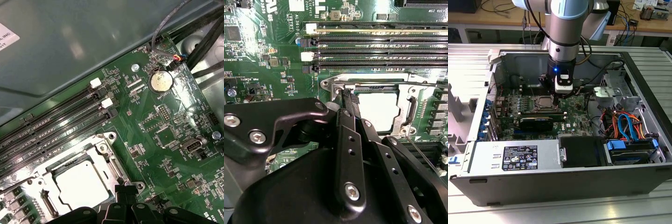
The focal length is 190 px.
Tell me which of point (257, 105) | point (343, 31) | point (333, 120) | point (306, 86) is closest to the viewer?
point (257, 105)

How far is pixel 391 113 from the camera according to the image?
0.183 m

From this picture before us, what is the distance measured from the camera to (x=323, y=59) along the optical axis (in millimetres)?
158

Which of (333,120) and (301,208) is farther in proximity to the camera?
(333,120)

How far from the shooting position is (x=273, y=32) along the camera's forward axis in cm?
14.7

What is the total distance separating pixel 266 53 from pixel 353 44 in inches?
2.92

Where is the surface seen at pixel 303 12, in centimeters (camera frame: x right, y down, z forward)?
(-2.5, -7.7, 14.2)

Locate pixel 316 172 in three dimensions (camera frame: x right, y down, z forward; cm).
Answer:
(-0.8, 2.5, 7.7)

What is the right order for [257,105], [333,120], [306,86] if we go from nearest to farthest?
[257,105], [333,120], [306,86]

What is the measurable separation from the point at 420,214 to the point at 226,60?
0.569 feet

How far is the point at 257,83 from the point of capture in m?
0.167

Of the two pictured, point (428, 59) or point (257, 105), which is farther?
point (428, 59)

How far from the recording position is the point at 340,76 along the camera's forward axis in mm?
167

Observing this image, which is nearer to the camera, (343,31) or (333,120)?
(333,120)

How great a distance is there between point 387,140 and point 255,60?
0.126 meters

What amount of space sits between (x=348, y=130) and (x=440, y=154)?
0.154 metres

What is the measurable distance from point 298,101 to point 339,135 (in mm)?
32

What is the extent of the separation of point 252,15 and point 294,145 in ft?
0.350

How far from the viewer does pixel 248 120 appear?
0.078m

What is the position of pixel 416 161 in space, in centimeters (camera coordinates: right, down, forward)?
(4.7, 2.9, 10.9)

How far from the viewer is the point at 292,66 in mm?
162

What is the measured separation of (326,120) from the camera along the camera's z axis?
0.376 feet

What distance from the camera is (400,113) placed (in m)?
0.182
